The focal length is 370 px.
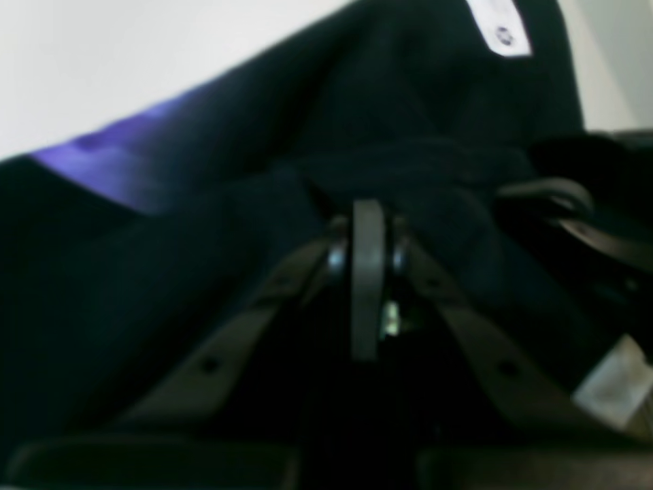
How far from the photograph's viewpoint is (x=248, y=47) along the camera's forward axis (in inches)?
6.68

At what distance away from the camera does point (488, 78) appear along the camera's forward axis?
0.21 metres

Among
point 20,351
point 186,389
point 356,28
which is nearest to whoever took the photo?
point 186,389

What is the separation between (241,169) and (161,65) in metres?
0.05

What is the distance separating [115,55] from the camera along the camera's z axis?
6.03 inches

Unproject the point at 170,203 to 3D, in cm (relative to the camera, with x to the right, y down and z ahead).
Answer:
(-6.0, -1.6, 15.1)

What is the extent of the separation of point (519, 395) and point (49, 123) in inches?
6.78

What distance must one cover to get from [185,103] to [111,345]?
9.9 centimetres

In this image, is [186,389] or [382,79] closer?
[186,389]

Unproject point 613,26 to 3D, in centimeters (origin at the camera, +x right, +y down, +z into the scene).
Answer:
(22.8, -17.4, 27.2)

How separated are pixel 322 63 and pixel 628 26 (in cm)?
27.9

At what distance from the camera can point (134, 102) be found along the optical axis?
6.04 inches

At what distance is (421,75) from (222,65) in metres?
0.10

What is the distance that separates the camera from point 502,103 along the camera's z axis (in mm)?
214

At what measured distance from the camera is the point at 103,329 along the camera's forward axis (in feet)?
0.46

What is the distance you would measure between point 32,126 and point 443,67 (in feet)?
0.62

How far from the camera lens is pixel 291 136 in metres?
0.18

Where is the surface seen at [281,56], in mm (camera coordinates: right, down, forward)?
(-20, -87, 173)

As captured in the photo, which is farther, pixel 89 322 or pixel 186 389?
pixel 89 322

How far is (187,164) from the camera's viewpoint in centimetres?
15.8

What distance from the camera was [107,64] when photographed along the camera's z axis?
15.2cm

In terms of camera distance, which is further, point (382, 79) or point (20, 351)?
point (382, 79)

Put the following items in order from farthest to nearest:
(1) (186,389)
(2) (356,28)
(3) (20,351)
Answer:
(2) (356,28) → (3) (20,351) → (1) (186,389)
